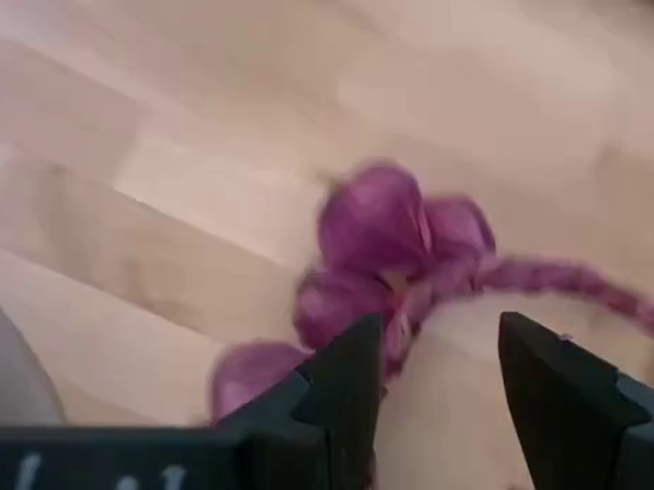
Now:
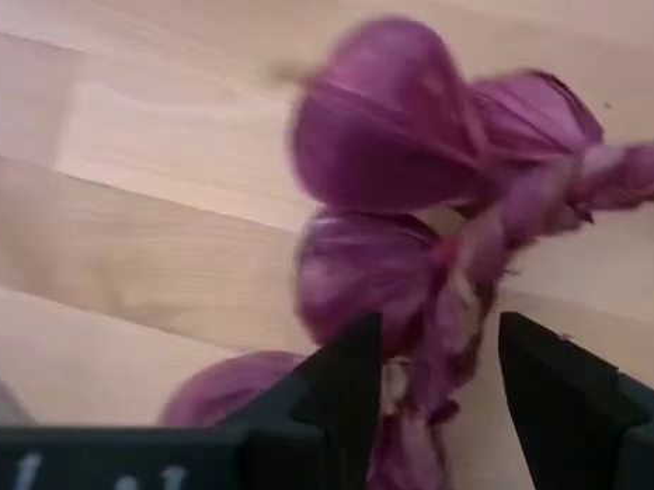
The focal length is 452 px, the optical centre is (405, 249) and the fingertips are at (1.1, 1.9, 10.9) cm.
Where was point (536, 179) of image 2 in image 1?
[451, 265]
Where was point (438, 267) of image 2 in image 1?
[390, 307]
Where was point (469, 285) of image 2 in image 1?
[407, 321]
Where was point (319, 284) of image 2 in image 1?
[319, 305]
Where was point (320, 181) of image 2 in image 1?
[333, 244]
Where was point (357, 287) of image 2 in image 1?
[343, 312]
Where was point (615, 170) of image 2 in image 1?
[497, 271]
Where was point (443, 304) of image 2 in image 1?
[390, 329]
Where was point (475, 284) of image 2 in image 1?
[410, 321]
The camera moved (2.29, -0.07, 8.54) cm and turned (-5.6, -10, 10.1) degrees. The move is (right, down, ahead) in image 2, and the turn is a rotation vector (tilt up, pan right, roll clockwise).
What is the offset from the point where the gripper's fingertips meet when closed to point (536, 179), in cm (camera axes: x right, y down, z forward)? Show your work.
Match in image 1: (451, 265)
Lens distortion: small
Without the rotation = (451, 265) rotated by (5.6, 10, -10.1) degrees = (531, 205)
Parallax in y = 205 - 179 = 26 px
Pixels from centre = 205 - 249 = -44 px
Depth = (focal length * move down - pixels from centre * move ahead) / parallax = (452 * (-0.07) - (-44) * 8.54) / 26 = (-31.64 - (-375.76)) / 26 = 344.12 / 26 = 13.2 cm
Right of the camera = (x - centre x) * depth / focal length = (536 - 405) * 13.2 / 452 = 3.8 cm
Down from the camera = (y - centre y) * depth / focal length = (179 - 249) * 13.2 / 452 = -2.0 cm
Offset = (right, down, depth) - fingertips = (3.8, -2.0, 13.2) - (1.1, 1.9, 10.9) = (2.7, -3.9, 2.3) cm
Is that point where the fingertips would close? no
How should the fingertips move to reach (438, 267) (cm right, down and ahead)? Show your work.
Match in image 1: (390, 307)
Lens distortion: small
Without the rotation = (390, 307) rotated by (5.6, 10, -10.1) degrees = (475, 258)
Parallax in x = 475 - 438 = 37 px
Pixels from centre = 475 - 405 = 70 px
Depth = (focal length * move right - pixels from centre * move ahead) / parallax = (452 * 2.29 - 70 * 8.54) / 37 = (1035.08 - 597.8) / 37 = 437.28 / 37 = 11.8 cm
Right of the camera = (x - centre x) * depth / focal length = (438 - 405) * 11.8 / 452 = 0.9 cm
Down from the camera = (y - centre y) * depth / focal length = (267 - 249) * 11.8 / 452 = 0.5 cm
Offset = (right, down, depth) - fingertips = (0.9, 0.5, 11.8) - (1.1, 1.9, 10.9) = (-0.2, -1.4, 0.9) cm
Is that point where the fingertips would close? maybe
